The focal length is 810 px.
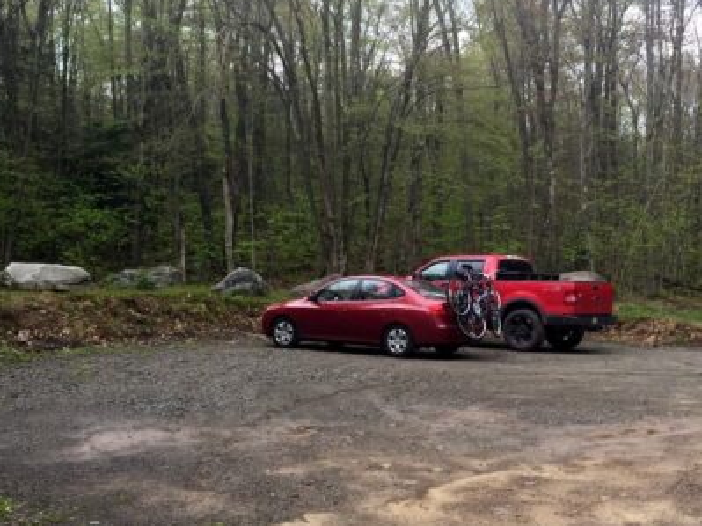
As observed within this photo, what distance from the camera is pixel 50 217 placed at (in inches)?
1127

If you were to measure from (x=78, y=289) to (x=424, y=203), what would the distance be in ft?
49.3

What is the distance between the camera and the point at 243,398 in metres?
9.86

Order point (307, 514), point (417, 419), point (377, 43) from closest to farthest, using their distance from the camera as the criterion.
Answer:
point (307, 514) < point (417, 419) < point (377, 43)

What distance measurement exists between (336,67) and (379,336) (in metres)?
12.4

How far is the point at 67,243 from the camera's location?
28.9 metres

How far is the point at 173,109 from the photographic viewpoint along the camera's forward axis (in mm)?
27754

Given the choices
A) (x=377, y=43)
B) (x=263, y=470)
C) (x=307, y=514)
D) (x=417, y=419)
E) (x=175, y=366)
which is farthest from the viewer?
(x=377, y=43)

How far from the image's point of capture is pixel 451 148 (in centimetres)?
3021

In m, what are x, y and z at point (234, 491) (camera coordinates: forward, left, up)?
(6.09, 0.87, -1.72)

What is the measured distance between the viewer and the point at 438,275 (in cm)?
1661

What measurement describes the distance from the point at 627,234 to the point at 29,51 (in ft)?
74.6

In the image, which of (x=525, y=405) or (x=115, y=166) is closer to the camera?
(x=525, y=405)

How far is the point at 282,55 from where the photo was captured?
2302cm

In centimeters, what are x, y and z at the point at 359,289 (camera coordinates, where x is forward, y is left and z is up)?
(1461, -16, -48)

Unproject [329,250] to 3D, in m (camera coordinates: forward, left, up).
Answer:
(23.88, 0.61, 0.36)

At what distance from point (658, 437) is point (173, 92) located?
22.6 meters

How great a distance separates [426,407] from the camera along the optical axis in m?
9.48

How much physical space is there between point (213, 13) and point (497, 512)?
21.7 m

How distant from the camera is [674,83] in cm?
3085

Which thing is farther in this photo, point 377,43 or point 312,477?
point 377,43

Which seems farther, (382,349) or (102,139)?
(102,139)

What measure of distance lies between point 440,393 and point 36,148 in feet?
83.5
